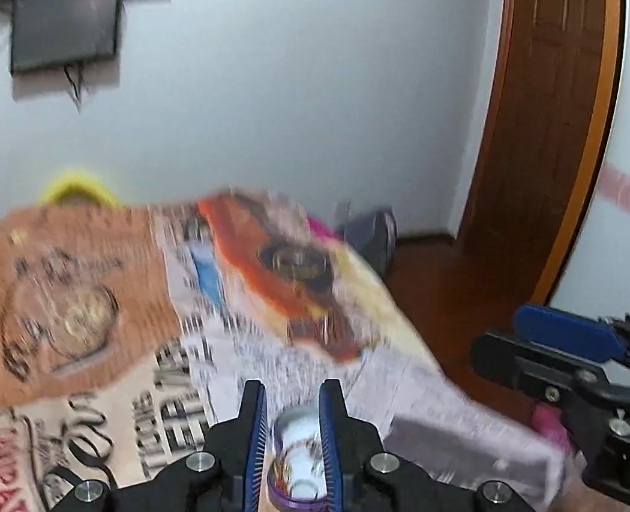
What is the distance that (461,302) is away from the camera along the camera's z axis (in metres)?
1.708

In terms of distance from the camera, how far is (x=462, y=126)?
6.308 ft

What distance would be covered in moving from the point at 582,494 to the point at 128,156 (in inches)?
58.35

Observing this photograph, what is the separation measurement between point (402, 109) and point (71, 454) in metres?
1.823

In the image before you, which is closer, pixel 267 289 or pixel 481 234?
pixel 267 289

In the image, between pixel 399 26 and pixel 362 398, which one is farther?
pixel 399 26

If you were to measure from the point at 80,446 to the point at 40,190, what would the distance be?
47.60 inches

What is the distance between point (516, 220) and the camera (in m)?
1.789

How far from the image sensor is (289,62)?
133.3 centimetres

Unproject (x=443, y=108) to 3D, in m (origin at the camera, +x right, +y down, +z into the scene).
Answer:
(0.690, -0.804, 1.795)

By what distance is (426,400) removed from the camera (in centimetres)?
34.8

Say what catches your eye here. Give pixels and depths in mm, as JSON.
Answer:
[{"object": "tin", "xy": [297, 498], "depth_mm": 227}, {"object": "wooden door", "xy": [546, 93], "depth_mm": 1470}]

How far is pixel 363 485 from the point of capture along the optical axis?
0.227 ft

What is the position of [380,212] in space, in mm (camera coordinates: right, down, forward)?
(303, -202, 1688)

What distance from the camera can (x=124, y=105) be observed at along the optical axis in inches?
43.82

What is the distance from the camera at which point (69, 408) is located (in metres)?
0.357

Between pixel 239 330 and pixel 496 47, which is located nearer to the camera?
pixel 239 330

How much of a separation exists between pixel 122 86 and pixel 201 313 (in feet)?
3.391
